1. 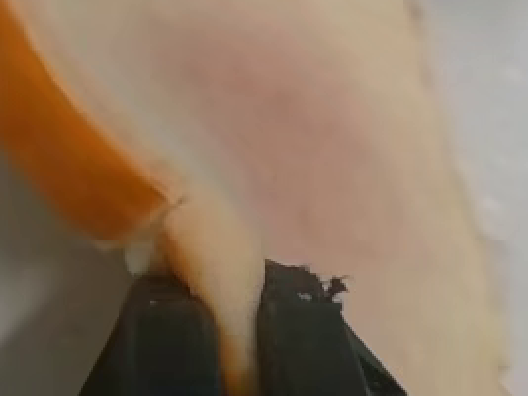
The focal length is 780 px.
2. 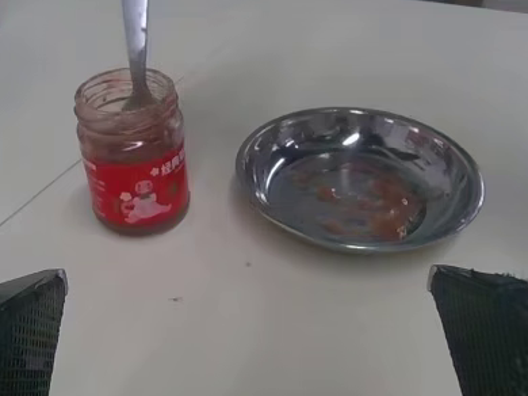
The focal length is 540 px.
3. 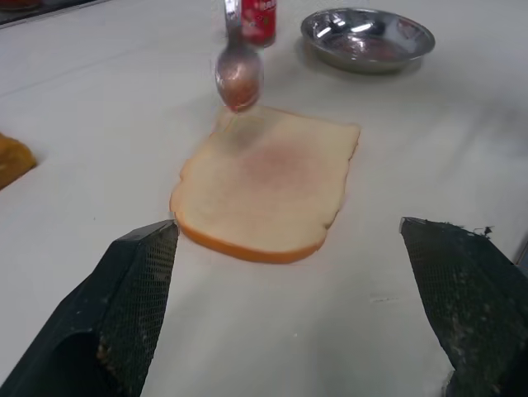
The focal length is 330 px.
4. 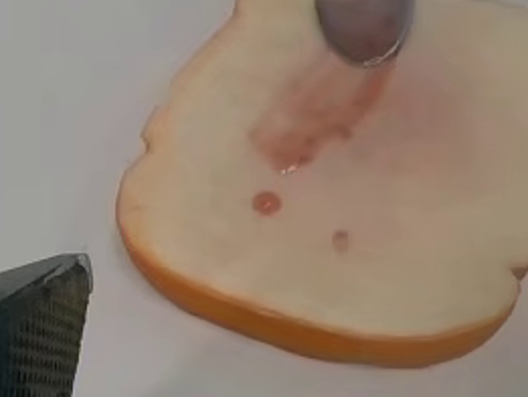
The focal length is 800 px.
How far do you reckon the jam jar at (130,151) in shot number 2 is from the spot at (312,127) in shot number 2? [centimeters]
Around 14.0 cm.
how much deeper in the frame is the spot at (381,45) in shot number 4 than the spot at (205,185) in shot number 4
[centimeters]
Around 2.9 cm.
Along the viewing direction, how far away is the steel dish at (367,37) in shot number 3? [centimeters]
Around 37.9 cm.
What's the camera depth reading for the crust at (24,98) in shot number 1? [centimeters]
Around 9.3 cm.
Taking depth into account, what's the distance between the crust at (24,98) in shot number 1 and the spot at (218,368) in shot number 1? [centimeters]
Around 4.4 cm.
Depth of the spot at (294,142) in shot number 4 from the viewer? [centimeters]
Around 19.8 cm.
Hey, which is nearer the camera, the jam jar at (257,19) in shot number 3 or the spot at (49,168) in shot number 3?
The spot at (49,168) in shot number 3.
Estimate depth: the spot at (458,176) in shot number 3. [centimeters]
Around 23.1 cm.
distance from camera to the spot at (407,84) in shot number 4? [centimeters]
Around 21.5 cm.
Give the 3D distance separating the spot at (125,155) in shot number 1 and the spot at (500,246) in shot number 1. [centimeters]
Around 12.3 cm.
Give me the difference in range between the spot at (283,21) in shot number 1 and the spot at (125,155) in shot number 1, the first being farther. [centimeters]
Around 6.4 cm.
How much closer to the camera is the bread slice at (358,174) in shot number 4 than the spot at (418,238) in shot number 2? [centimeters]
9.8 cm.
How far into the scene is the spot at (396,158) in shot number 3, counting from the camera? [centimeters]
Around 24.0 cm.
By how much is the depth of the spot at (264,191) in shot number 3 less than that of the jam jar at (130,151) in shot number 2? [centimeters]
6.9 cm.
